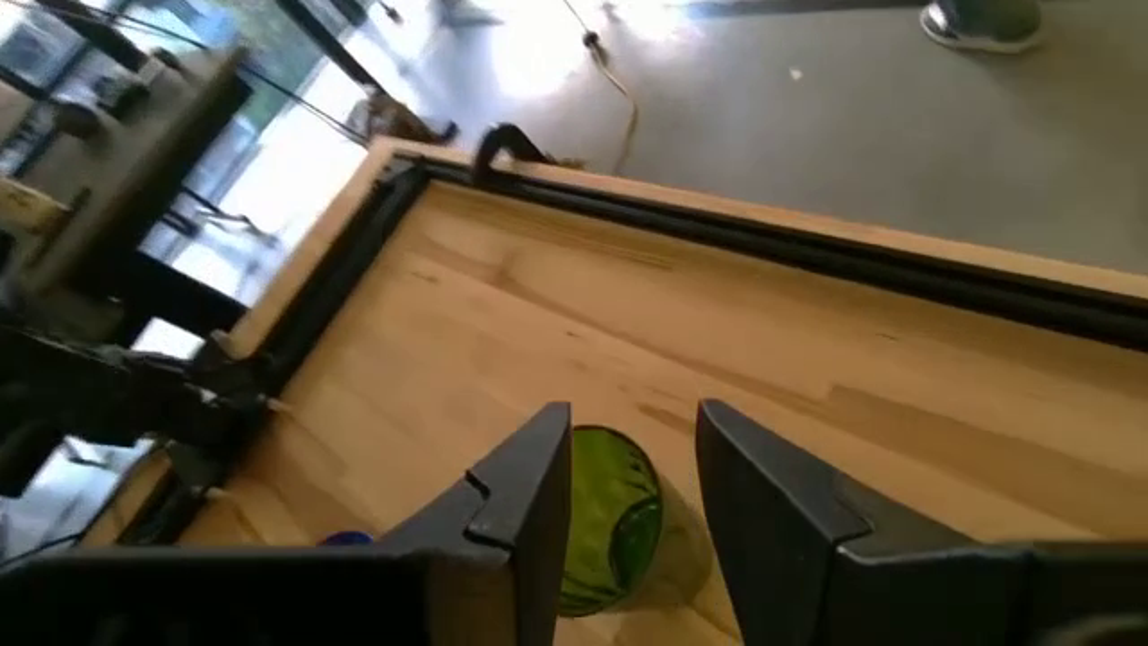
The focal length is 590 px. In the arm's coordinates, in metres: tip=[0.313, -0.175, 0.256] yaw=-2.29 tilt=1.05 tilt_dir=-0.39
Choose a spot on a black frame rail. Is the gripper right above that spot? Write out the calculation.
Black frame rail: at (754, 226)
Spot straight below the gripper: (861, 611)
Gap right in the image ≈ -0.007 m
Gap up in the image ≈ 0.254 m
Image right, in the arm's axes = (cos(yaw), sin(yaw)) = (cos(-2.29), sin(-2.29)) = (-0.659, -0.752)
Image up, in the arm's axes = (-sin(yaw), cos(yaw)) = (0.752, -0.659)
Move = gap right * image right + gap up * image up = -0.007 * (-0.659, -0.752) + 0.254 * (0.752, -0.659) = (0.196, -0.162) m
Goal = tip + move = (0.313, -0.175) + (0.196, -0.162) = (0.509, -0.337) m
Length of the move = sqrt(0.196^2 + (-0.162)^2) = 0.254 m
Lined up (within 0.02 m)? 0.254 >= 0.02, so no
